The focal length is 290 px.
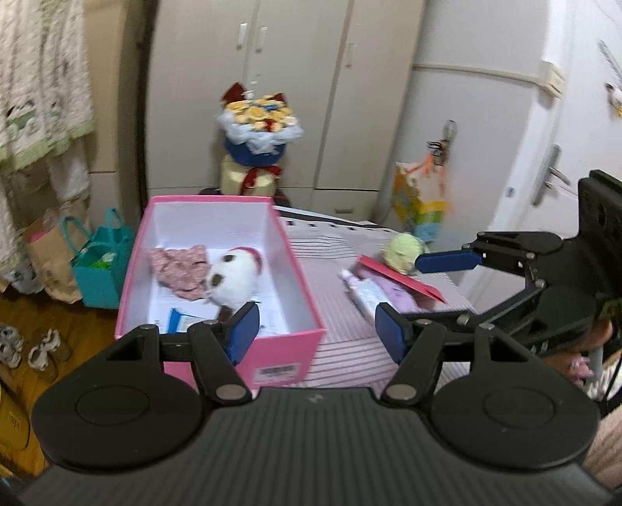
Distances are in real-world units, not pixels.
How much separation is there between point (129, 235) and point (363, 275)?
96.9cm

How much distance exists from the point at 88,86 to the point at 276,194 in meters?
0.880

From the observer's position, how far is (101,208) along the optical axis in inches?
41.72

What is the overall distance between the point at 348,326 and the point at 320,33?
1024 millimetres

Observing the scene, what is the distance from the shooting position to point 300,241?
61.0 centimetres

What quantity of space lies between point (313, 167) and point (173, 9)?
87.2 cm

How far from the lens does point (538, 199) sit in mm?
757

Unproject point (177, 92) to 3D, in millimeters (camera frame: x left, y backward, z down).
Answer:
(485, -852, -524)

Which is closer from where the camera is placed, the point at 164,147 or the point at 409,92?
the point at 164,147

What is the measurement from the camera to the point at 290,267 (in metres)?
0.376

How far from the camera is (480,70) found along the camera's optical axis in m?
0.756

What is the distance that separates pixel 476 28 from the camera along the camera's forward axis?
722 millimetres

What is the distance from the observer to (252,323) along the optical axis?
0.439 feet

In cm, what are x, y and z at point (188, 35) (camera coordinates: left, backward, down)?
(43.3, -74.8, -70.4)

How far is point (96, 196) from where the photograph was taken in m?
1.027

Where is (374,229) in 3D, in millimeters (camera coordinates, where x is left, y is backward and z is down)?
(-160, -753, -29)

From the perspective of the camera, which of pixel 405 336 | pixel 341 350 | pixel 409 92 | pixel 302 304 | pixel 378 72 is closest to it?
pixel 405 336

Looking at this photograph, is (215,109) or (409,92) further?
(409,92)

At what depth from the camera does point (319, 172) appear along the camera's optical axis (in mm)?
1239

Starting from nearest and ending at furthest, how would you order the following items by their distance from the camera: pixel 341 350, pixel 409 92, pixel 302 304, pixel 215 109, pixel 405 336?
pixel 405 336, pixel 302 304, pixel 341 350, pixel 215 109, pixel 409 92

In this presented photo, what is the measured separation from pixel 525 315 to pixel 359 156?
1200 millimetres

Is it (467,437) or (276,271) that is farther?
(276,271)

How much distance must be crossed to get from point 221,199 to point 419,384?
452mm
